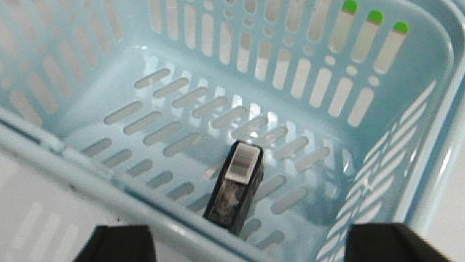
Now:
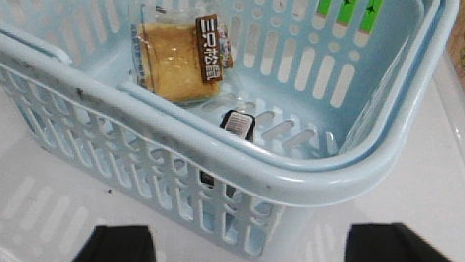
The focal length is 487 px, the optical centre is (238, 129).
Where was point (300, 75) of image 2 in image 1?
[316, 93]
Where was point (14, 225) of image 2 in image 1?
[23, 259]
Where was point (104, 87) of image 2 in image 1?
[97, 185]
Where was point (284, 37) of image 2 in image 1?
[297, 57]
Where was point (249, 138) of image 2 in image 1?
[259, 172]
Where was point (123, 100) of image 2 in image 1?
[117, 201]
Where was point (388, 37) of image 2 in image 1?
[411, 70]
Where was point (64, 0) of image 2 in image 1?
[61, 22]
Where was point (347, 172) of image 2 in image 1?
out of view
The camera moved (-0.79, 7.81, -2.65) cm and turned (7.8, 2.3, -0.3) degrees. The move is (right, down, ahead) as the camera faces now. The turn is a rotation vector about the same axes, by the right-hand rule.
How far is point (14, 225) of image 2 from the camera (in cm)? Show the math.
Match in image 1: (23, 259)
Lens distortion: small
With the camera's turn undone = (23, 259) rotated by (-7.8, -2.3, 0.3) degrees = (-13, 335)
Disparity in y = 335 - 225 = 110 px
Pixels from centre = 335 - 129 = 206 px
Depth = (focal length · move down - pixels from centre · move ahead) / disparity = (487 · 7.81 - 206 · (-2.65)) / 110 = (3803.47 - (-545.9)) / 110 = 4349.37 / 110 = 39.5 cm
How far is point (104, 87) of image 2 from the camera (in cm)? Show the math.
Match in image 1: (97, 185)
Lens distortion: small
With the camera's turn undone = (97, 185) rotated by (-7.8, -2.3, 0.3) degrees = (71, 254)
Disparity in y = 254 - 87 = 167 px
Pixels from centre = 254 - 129 = 125 px
Depth = (focal length · move down - pixels from centre · move ahead) / disparity = (487 · 7.81 - 125 · (-2.65)) / 167 = (3803.47 - (-331.25)) / 167 = 4134.72 / 167 = 24.8 cm
